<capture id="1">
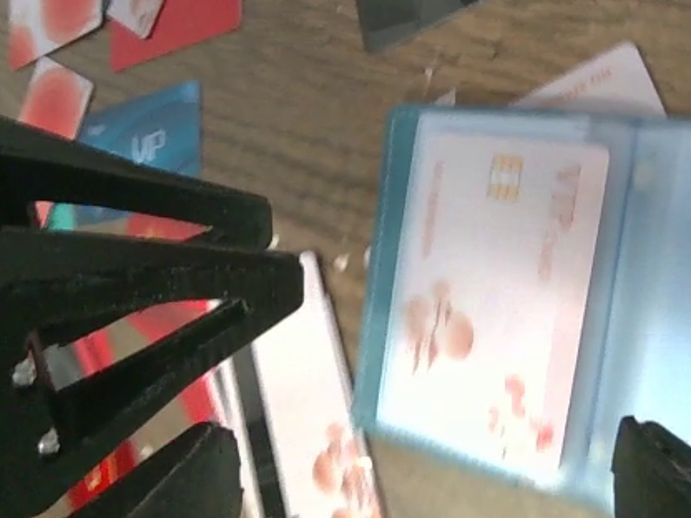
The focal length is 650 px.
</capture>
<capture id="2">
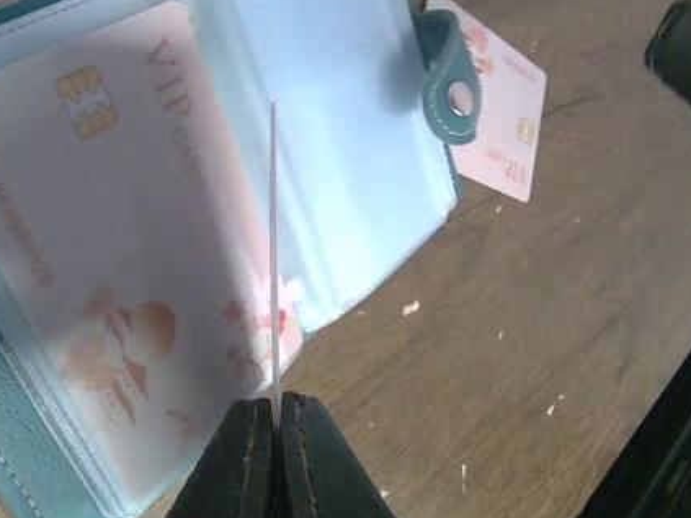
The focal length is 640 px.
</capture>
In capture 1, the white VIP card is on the right.
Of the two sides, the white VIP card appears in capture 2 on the left.
